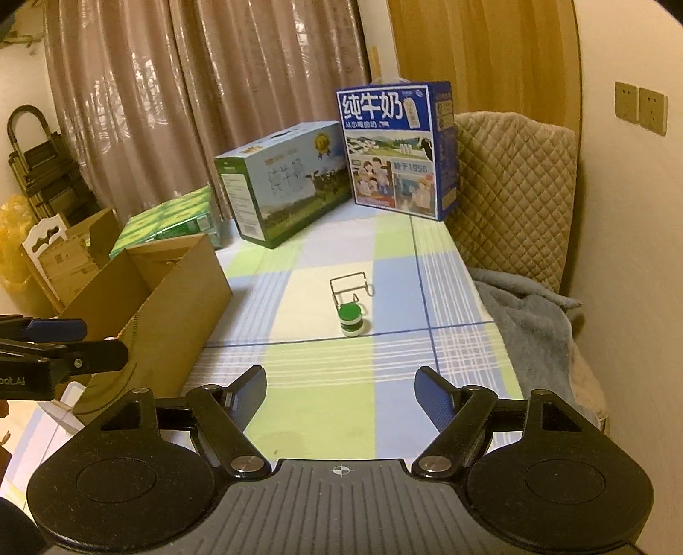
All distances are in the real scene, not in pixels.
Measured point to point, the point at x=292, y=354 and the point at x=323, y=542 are 15.1 inches apart.
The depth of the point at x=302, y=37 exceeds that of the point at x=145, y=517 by 40.7 inches.
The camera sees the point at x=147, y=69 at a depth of 43.7 inches.
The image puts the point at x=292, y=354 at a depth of 16.3 inches.
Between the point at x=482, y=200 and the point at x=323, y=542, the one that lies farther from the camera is the point at x=482, y=200.
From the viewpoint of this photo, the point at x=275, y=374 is 15.4 inches away.
